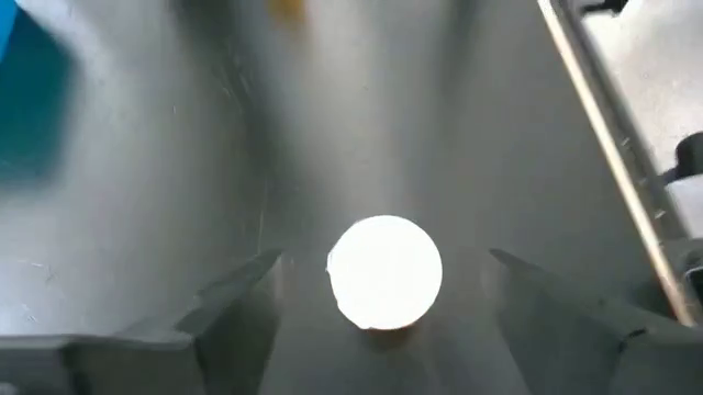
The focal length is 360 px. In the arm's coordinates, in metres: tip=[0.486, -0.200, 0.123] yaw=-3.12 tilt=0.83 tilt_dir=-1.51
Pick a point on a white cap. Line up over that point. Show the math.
White cap: at (385, 270)
Spot straight below the gripper: (384, 292)
Gap right in the image ≈ 0.000 m
Gap up in the image ≈ 0.009 m
Image right, in the arm's axes = (cos(yaw), sin(yaw)) = (cos(-3.12), sin(-3.12)) = (-1.000, -0.022)
Image up, in the arm's axes = (-sin(yaw), cos(yaw)) = (0.022, -1.000)
Move = gap right × image right + gap up × image up = 0.000 × (-1.000, -0.022) + 0.009 × (0.022, -1.000) = (0.000, -0.009) m
New position = tip + move = (0.486, -0.200) + (0.000, -0.009) = (0.486, -0.209) m
Length of the move = √(0.000² + (-0.009)²) = 0.009 m
Lined up to begin with (within 0.02 m)? 0.009 < 0.02, so yes
